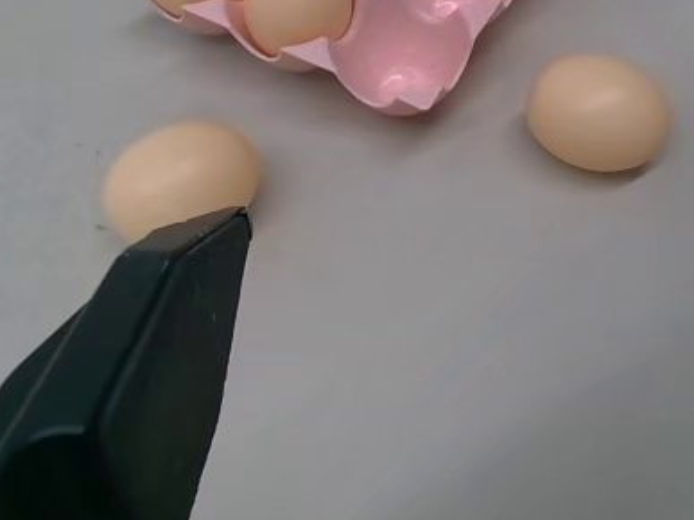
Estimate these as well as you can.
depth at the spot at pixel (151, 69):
274 millimeters.
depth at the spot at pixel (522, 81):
257 millimeters.
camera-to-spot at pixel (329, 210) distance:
233 millimeters.
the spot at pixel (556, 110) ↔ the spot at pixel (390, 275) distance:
74 millimeters.
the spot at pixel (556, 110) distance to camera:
215 millimeters.
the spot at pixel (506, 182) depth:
233 millimeters.
